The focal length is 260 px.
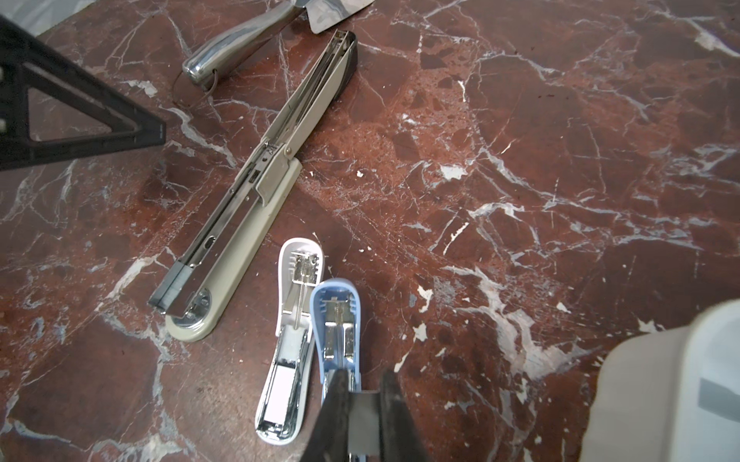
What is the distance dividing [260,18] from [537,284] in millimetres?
348

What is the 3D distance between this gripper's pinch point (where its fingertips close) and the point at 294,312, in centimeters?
8.1

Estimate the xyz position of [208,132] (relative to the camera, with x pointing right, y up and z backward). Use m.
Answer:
(-0.149, 0.093, -0.257)

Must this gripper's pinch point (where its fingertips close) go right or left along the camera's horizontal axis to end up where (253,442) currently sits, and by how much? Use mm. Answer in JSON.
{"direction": "left", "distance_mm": 63}

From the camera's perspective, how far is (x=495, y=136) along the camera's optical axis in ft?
0.752

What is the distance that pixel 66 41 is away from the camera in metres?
0.336

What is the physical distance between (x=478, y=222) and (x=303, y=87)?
18.5 cm

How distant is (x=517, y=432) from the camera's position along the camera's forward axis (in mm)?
149

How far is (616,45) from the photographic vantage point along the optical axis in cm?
26.1

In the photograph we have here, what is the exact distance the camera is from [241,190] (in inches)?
7.63

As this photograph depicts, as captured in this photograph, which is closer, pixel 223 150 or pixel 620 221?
pixel 620 221

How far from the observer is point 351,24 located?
1.005ft

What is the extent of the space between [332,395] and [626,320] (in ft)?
0.656

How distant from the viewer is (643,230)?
188mm

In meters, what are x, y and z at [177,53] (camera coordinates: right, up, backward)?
(-0.217, 0.200, -0.309)

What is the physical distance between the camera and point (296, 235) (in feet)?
0.679

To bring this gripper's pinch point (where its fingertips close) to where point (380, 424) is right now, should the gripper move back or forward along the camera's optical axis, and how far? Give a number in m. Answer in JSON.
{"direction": "back", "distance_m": 0.020}

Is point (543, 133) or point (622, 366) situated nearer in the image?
point (622, 366)

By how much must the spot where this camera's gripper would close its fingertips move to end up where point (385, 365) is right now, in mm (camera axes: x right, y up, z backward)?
(17, -29, -73)

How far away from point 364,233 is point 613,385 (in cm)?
16.3

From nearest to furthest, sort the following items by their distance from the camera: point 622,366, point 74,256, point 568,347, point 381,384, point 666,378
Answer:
point 381,384, point 666,378, point 622,366, point 568,347, point 74,256

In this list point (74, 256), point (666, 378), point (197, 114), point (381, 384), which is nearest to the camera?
point (381, 384)

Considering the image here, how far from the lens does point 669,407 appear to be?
9.9 cm

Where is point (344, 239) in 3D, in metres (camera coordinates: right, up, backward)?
(-0.012, -0.005, -0.202)

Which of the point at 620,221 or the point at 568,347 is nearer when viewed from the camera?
the point at 568,347

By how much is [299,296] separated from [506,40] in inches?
12.55

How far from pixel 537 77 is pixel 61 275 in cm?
44.8
